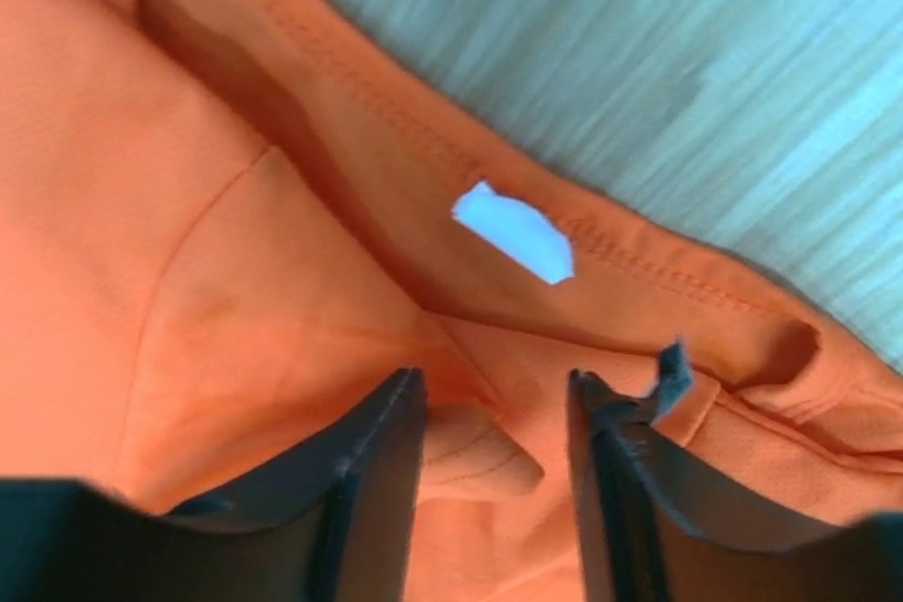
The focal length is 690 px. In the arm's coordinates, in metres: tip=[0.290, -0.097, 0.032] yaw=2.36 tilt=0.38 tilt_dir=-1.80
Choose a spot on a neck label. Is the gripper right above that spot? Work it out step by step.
Neck label: at (512, 230)
Spot straight below the gripper: (508, 343)
Error right in the picture ≈ 0.002 m
Error up in the picture ≈ 0.034 m
Picture right, in the arm's axes = (cos(yaw), sin(yaw)) = (cos(2.36), sin(2.36)) = (-0.710, 0.704)
Picture up, in the arm's axes = (-sin(yaw), cos(yaw)) = (-0.704, -0.710)
Move = error right * picture right + error up * picture up = 0.002 * (-0.710, 0.704) + 0.034 * (-0.704, -0.710) = (-0.025, -0.023) m
Goal = tip + move = (0.290, -0.097) + (-0.025, -0.023) = (0.265, -0.120) m
Distance to move = sqrt((-0.025)^2 + (-0.023)^2) = 0.034 m
Lined up (within 0.02 m)? 0.034 >= 0.02, so no
